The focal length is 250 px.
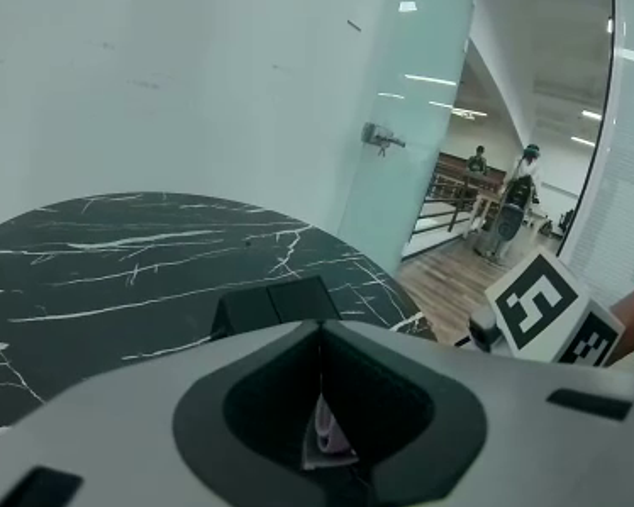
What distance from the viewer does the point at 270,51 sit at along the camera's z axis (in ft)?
2.003

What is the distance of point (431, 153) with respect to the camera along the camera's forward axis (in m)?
1.429

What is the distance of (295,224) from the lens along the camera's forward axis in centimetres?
68.7

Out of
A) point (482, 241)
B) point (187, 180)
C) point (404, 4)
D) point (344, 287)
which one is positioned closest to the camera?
point (344, 287)

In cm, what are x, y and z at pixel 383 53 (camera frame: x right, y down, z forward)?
(29.0, -83.4, 84.9)

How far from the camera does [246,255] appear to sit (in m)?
0.493

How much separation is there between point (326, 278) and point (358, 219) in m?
0.820

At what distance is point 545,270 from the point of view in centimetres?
14.5

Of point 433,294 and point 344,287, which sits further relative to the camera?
point 433,294

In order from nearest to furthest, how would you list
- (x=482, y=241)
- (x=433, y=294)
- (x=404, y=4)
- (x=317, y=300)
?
(x=317, y=300) → (x=404, y=4) → (x=433, y=294) → (x=482, y=241)

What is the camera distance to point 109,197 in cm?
51.1

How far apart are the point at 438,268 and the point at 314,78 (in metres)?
2.343

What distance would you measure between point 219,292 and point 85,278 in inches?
7.90

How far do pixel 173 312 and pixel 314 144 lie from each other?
77.3 centimetres

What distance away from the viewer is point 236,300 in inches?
9.23

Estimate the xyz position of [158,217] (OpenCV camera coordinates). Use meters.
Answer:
(-0.349, -0.067, 0.507)

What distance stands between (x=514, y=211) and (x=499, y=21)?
2304 mm

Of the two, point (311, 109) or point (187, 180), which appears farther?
point (311, 109)

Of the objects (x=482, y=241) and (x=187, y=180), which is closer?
(x=187, y=180)

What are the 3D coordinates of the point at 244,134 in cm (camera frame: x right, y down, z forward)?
(-22.6, -36.0, 71.2)

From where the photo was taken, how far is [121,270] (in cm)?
34.4

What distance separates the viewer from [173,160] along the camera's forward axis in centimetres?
61.8

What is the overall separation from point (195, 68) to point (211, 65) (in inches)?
1.75
